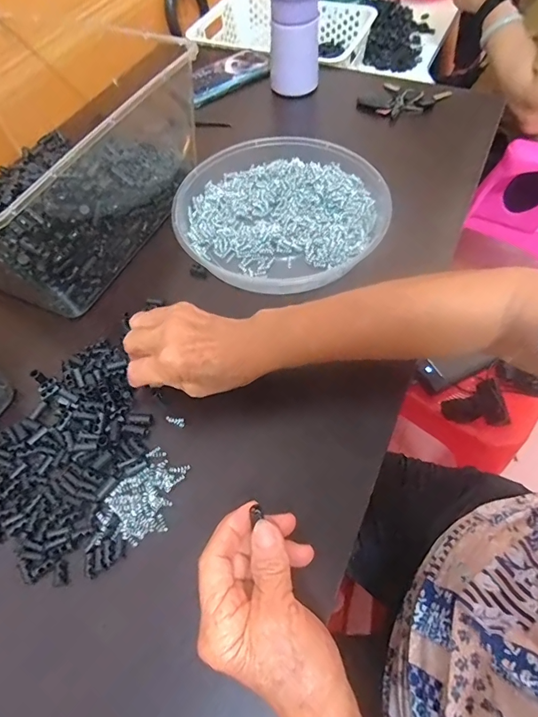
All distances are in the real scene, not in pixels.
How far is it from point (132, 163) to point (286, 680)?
45.4cm

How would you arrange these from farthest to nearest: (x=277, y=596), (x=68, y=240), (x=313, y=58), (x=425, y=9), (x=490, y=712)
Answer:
(x=425, y=9) → (x=313, y=58) → (x=68, y=240) → (x=490, y=712) → (x=277, y=596)

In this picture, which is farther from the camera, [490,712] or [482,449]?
[482,449]

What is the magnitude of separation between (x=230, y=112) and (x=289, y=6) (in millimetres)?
160

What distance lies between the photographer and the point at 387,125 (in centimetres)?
59.0

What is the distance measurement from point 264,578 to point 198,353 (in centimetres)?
15.6

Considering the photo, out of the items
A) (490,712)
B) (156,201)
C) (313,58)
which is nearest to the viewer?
(490,712)

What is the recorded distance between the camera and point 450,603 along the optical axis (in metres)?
0.323

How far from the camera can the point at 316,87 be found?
63.5 centimetres

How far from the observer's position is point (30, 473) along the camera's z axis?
1.098 feet

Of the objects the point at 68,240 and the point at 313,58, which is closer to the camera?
the point at 68,240

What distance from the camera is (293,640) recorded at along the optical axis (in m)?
0.218

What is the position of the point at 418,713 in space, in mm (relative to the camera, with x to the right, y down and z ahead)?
(114, 271, 308)

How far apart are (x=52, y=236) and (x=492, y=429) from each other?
0.634 metres

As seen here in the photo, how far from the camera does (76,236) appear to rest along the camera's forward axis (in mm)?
374

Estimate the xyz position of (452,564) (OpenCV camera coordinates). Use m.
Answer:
(0.158, 0.178, 0.350)

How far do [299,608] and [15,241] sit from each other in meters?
0.362

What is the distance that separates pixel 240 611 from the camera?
8.94 inches

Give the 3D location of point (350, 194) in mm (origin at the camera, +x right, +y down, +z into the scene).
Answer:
(94, -190, 470)

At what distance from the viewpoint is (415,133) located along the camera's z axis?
0.598 m

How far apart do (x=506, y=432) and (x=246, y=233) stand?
0.490 m

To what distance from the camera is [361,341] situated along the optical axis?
0.324 meters

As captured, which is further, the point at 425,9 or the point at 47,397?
the point at 425,9
